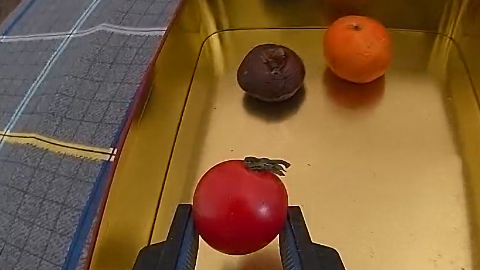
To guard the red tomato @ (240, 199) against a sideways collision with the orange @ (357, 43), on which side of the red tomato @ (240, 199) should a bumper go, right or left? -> right
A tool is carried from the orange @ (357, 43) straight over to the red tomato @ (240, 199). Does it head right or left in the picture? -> left
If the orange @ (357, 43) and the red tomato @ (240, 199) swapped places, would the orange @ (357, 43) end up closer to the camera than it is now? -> yes
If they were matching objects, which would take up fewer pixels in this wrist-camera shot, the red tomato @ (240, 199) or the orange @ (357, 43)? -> the orange
